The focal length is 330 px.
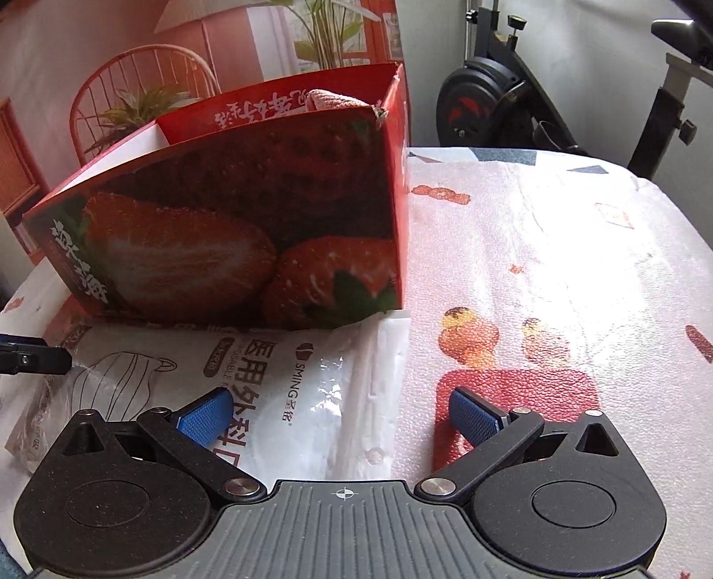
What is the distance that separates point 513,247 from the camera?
0.772 ft

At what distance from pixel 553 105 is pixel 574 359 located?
0.843m

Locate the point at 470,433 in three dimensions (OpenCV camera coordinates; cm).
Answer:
(4.8, 4.5, 11.1)

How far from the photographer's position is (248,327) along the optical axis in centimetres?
21.3

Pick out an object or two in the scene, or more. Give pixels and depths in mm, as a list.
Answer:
- red strawberry-print box [223,232]: 160 mm
- exercise bike [513,89]: 668 mm

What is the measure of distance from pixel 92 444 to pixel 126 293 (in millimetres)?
188

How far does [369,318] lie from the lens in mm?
183

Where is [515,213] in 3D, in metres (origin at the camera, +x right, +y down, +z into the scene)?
(0.162, -0.091, 0.268)

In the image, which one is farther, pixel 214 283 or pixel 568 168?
pixel 568 168

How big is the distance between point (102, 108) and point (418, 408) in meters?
0.923

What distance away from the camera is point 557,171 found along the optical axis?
0.325 m

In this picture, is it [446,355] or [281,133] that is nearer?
[281,133]

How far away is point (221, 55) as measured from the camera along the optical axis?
23.09 inches

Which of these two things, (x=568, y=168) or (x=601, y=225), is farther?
(x=568, y=168)

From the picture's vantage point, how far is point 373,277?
166mm

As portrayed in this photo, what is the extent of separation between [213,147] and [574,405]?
0.218 m

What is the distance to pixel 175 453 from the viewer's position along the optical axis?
6.7cm

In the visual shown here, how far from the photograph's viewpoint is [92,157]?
0.621m
